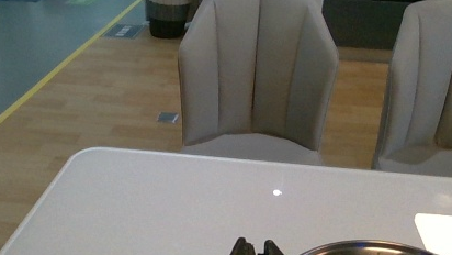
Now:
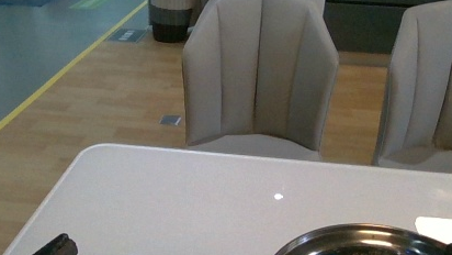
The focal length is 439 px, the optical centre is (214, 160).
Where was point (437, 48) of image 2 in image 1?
[439, 46]
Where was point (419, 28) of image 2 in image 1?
[421, 24]
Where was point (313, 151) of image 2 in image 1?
[312, 150]
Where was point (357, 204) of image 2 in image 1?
[359, 211]
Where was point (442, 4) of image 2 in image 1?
[445, 0]
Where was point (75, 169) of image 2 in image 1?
[66, 175]
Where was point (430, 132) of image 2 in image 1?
[432, 131]
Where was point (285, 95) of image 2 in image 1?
[284, 93]
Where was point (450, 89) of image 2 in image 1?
out of view
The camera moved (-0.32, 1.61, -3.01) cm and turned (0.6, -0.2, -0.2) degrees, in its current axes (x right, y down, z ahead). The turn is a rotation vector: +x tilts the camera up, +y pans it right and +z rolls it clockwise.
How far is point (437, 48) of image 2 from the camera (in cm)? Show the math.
Match in image 1: (439, 46)
Lens distortion: small
Without the rotation = (439, 46) rotated by (-0.6, 0.2, 0.2) degrees = (441, 51)
Disparity in x = 441 - 437 = 4 px, too small to triangulate
Depth ≈ 132.7 cm
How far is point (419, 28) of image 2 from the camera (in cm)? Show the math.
Match in image 1: (421, 24)
Lens distortion: small
Without the rotation = (421, 24) rotated by (-0.6, 0.2, 0.2) degrees = (423, 30)
Disparity in x = 423 - 419 = 4 px, too small to triangulate
Depth ≈ 130.7 cm
